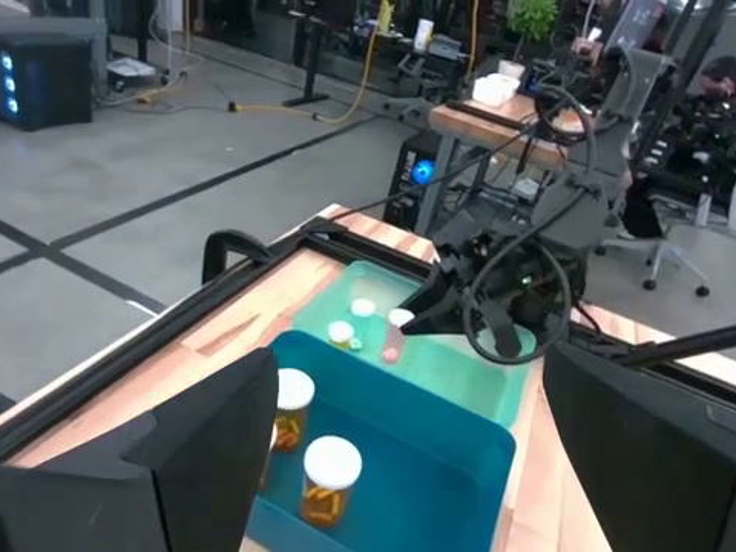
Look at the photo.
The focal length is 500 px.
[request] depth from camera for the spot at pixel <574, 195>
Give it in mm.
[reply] 451 mm, roughly.
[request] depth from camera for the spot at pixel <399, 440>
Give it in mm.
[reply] 521 mm, roughly.
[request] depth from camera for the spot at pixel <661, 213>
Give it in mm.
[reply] 3357 mm, roughly.
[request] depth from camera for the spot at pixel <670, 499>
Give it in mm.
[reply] 68 mm, roughly.
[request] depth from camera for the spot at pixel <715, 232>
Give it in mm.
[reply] 4631 mm, roughly.
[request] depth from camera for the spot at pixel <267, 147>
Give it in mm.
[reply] 3840 mm, roughly.
